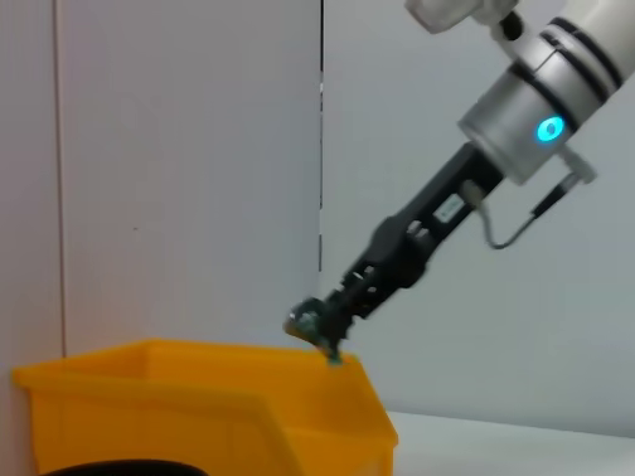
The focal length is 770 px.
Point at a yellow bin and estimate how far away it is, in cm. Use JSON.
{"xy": [214, 418], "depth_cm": 45.3}
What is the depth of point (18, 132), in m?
0.495
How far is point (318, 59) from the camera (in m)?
0.878
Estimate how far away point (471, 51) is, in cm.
82.7
